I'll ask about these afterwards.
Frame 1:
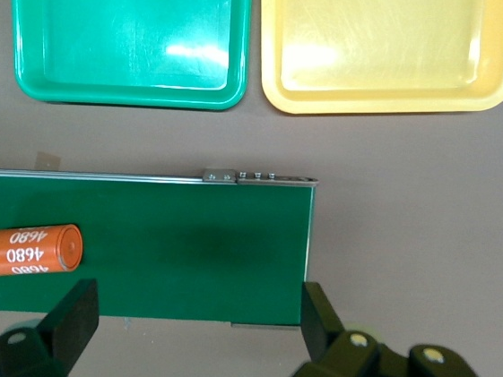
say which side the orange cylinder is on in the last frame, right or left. Left
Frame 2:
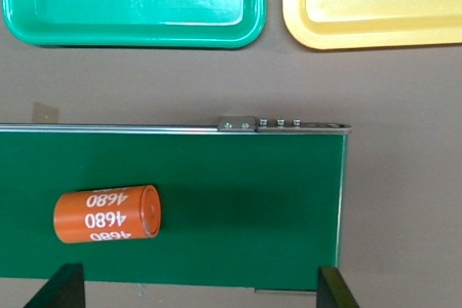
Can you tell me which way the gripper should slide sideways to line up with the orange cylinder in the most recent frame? Left
